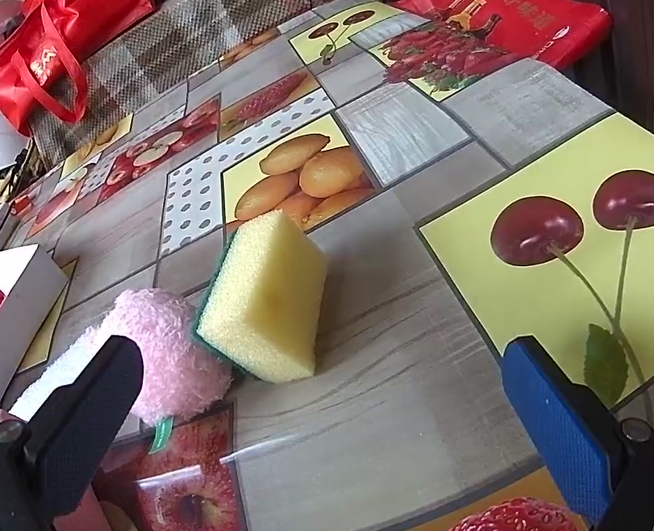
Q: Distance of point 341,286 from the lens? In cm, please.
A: approx. 19.3 centimeters
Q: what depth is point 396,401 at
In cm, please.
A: approx. 14.4 centimeters
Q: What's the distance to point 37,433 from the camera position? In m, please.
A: approx. 0.066 meters
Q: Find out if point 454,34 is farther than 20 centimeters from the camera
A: yes
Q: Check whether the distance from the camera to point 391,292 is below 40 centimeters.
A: yes
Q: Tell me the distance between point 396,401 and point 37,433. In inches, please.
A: approx. 4.4 inches
